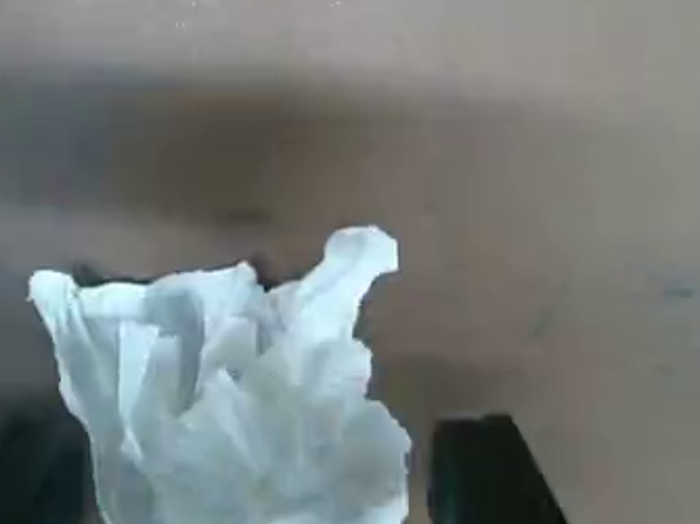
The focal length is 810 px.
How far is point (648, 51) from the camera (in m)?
0.191
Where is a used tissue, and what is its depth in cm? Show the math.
Position in the image: (250, 466)
Opposite edges: (95, 480), (407, 437)
Span in pixels = √((407 - 95)² + (480 - 437)²) = 315 px
Physical span ≈ 6.5 cm
Depth = focal length × physical span / span in pixels = 810 × 6.5 / 315 = 16.7 cm
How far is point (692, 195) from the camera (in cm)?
19.6
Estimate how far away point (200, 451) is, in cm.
16.6
